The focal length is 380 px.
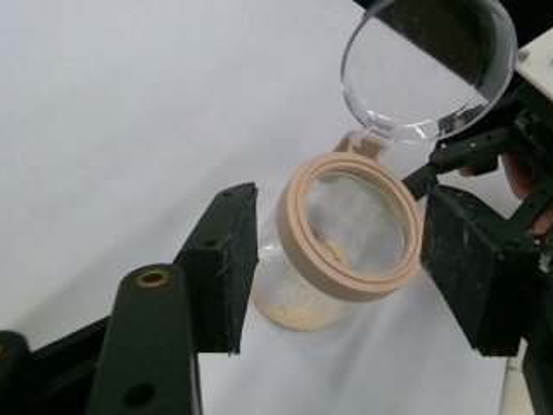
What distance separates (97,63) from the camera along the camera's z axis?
0.298 meters

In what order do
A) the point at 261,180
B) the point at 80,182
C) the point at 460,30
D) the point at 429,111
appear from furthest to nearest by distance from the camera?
the point at 261,180 > the point at 80,182 > the point at 429,111 > the point at 460,30

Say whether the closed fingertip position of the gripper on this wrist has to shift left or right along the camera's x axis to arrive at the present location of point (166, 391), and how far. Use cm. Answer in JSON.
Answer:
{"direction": "left", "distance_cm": 3.2}

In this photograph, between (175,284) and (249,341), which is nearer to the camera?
(175,284)

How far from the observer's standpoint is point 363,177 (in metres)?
0.211

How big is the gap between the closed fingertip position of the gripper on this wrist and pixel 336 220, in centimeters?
19.1

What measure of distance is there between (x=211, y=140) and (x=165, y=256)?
10.0 cm

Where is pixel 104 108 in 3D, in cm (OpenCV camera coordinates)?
(-12.4, -7.2, 28.2)

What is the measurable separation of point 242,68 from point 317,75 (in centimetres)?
7.6

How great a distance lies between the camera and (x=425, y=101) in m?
0.191

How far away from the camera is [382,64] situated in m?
0.183

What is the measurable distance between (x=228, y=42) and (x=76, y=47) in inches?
4.96

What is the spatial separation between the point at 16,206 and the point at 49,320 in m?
0.073

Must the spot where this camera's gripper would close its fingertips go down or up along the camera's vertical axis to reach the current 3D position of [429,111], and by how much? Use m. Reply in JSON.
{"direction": "up", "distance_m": 0.053}

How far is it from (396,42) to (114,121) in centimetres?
20.3

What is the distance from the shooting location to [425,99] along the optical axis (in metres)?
0.191

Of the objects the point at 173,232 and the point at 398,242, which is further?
the point at 173,232

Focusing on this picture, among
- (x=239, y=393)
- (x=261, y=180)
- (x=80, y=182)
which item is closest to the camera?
(x=239, y=393)

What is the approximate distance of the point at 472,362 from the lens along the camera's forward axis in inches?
10.82

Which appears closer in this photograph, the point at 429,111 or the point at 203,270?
the point at 203,270

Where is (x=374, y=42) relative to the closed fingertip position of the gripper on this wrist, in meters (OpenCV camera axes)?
(0.028, -0.079, 0.062)

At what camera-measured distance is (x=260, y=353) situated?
9.18 inches

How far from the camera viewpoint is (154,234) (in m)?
0.249

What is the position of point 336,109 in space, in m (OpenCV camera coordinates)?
(0.058, -0.094, 0.357)

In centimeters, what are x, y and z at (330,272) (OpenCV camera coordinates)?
(2.5, 2.9, 16.9)

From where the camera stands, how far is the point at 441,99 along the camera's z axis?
0.188 metres

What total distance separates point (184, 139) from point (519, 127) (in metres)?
0.227
